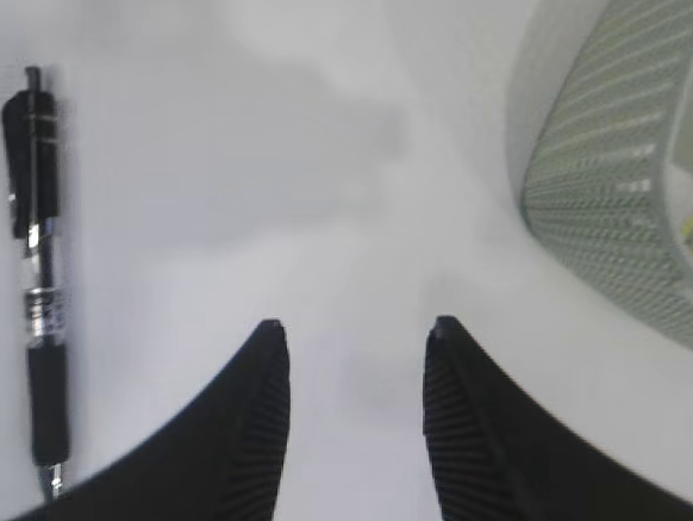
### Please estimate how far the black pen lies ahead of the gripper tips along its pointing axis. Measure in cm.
9.1 cm

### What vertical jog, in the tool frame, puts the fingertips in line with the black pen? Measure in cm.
2.3 cm up

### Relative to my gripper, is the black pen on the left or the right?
Left

